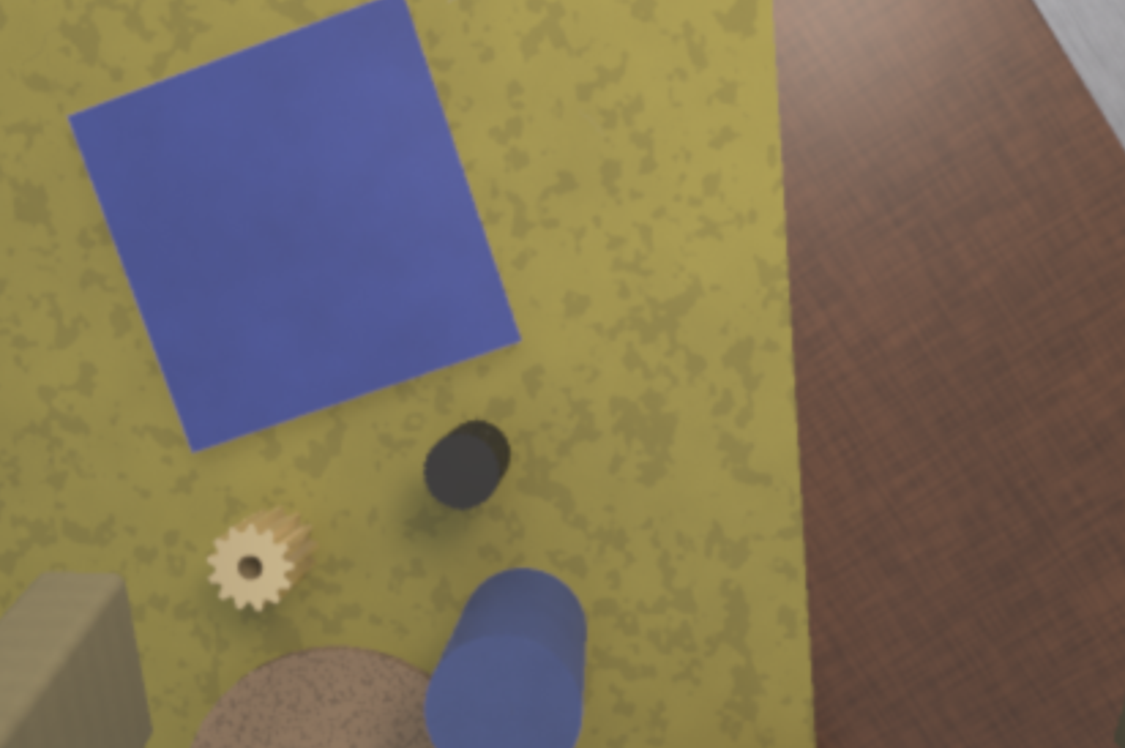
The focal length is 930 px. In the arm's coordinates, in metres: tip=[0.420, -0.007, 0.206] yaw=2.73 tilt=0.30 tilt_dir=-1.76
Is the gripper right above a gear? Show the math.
Gear: at (277, 552)
Where the gripper would land: (616, 426)
Error right in the picture ≈ -0.096 m
Error up in the picture ≈ -0.034 m
Picture right, in the arm's axes = (cos(yaw), sin(yaw)) = (cos(2.73), sin(2.73)) = (-0.916, 0.400)
Picture up, in the arm's axes = (-sin(yaw), cos(yaw)) = (-0.400, -0.916)
Move = error right * picture right + error up * picture up = -0.096 * (-0.916, 0.400) + (-0.034) * (-0.400, -0.916) = (0.102, -0.007) m
Goal = tip + move = (0.420, -0.007) + (0.102, -0.007) = (0.522, -0.014) m
Length of the move = sqrt(0.102^2 + (-0.007)^2) = 0.102 m
Lined up (within 0.02 m)? 0.102 >= 0.02, so no
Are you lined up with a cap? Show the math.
Cap: at (468, 465)
Where the gripper would land: (616, 426)
Error right in the picture ≈ -0.041 m
Error up in the picture ≈ -0.007 m
Picture right, in the arm's axes = (cos(yaw), sin(yaw)) = (cos(2.73), sin(2.73)) = (-0.916, 0.400)
Picture up, in the arm's axes = (-sin(yaw), cos(yaw)) = (-0.400, -0.916)
Move = error right * picture right + error up * picture up = -0.041 * (-0.916, 0.400) + (-0.007) * (-0.400, -0.916) = (0.040, -0.010) m
Goal = tip + move = (0.420, -0.007) + (0.040, -0.010) = (0.460, -0.017) m
Length of the move = sqrt(0.040^2 + (-0.010)^2) = 0.041 m
Lined up (within 0.02 m)? 0.041 >= 0.02, so no
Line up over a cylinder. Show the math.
Cylinder: at (511, 681)
Where the gripper would land: (616, 426)
Error right in the picture ≈ -0.026 m
Error up in the picture ≈ -0.056 m
Picture right, in the arm's axes = (cos(yaw), sin(yaw)) = (cos(2.73), sin(2.73)) = (-0.916, 0.400)
Picture up, in the arm's axes = (-sin(yaw), cos(yaw)) = (-0.400, -0.916)
Move = error right * picture right + error up * picture up = -0.026 * (-0.916, 0.400) + (-0.056) * (-0.400, -0.916) = (0.046, 0.041) m
Goal = tip + move = (0.420, -0.007) + (0.046, 0.041) = (0.466, 0.034) m
Length of the move = sqrt(0.046^2 + 0.041^2) = 0.062 m
Lined up to begin with (within 0.02 m)? 0.062 >= 0.02, so no
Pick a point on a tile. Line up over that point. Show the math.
Tile: at (296, 225)
Where the gripper would land: (616, 426)
Error right in the picture ≈ -0.095 m
Error up in the picture ≈ 0.059 m
Picture right, in the arm's axes = (cos(yaw), sin(yaw)) = (cos(2.73), sin(2.73)) = (-0.916, 0.400)
Picture up, in the arm's axes = (-sin(yaw), cos(yaw)) = (-0.400, -0.916)
Move = error right * picture right + error up * picture up = -0.095 * (-0.916, 0.400) + 0.059 * (-0.400, -0.916) = (0.063, -0.092) m
Goal = tip + move = (0.420, -0.007) + (0.063, -0.092) = (0.483, -0.099) m
Length of the move = sqrt(0.063^2 + (-0.092)^2) = 0.112 m
Lined up to begin with (within 0.02 m)? 0.112 >= 0.02, so no
